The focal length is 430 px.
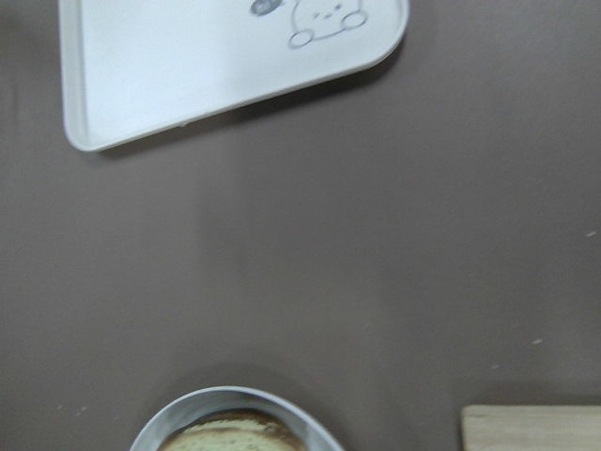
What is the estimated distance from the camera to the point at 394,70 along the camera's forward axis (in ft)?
0.995

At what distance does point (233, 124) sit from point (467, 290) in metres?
0.214

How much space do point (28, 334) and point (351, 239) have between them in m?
0.331

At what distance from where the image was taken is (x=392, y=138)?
11.83 inches

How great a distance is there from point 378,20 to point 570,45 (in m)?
0.123

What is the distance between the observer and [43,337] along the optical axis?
408 millimetres

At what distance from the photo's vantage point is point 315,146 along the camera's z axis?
0.321 metres

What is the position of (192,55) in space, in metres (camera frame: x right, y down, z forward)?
(-0.092, -0.143, 0.368)

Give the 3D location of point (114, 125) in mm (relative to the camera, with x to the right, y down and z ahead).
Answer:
(-170, -90, 394)

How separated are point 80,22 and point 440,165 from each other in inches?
14.51

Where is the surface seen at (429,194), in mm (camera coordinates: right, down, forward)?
(85, -20, 288)

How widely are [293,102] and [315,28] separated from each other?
5.7 cm

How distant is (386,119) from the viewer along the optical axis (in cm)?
30.3

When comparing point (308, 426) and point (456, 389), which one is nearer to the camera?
point (456, 389)

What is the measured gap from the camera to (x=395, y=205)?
29.6cm

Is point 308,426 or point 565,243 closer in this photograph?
point 565,243

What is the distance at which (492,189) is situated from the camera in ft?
0.900

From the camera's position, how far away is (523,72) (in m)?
0.273

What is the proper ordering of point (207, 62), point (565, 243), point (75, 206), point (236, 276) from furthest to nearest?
1. point (75, 206)
2. point (207, 62)
3. point (236, 276)
4. point (565, 243)

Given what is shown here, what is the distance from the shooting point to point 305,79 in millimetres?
323

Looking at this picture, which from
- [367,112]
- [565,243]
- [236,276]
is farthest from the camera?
[236,276]

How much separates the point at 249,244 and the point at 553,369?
0.216 m

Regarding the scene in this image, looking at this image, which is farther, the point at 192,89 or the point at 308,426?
the point at 192,89
